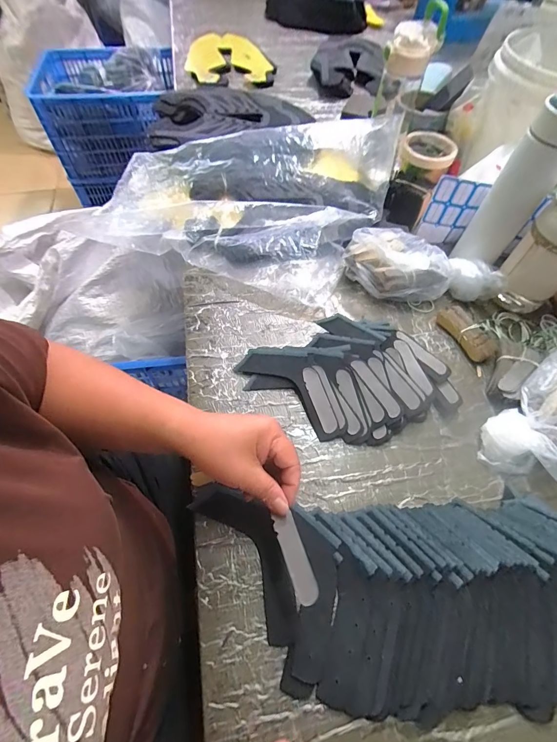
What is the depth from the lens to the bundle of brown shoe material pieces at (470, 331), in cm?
49.2
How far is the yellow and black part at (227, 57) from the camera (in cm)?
90.3
